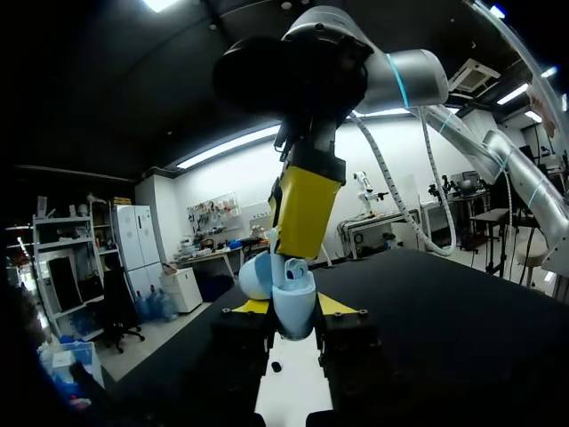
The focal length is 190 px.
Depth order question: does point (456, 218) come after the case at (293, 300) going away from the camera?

yes

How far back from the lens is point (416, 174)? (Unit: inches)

approx. 109.7in

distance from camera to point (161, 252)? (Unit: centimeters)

approx. 278.4cm

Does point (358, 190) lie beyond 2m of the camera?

yes

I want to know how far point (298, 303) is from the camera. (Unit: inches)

approx. 3.3in

